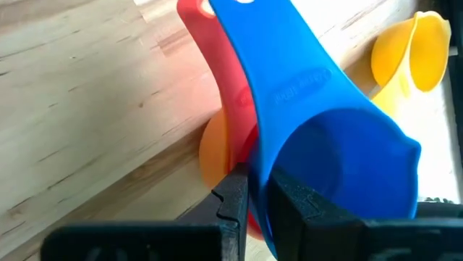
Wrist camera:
from the fingertips, is the blue measuring cup at (317, 145) under 3 inches away Yes.
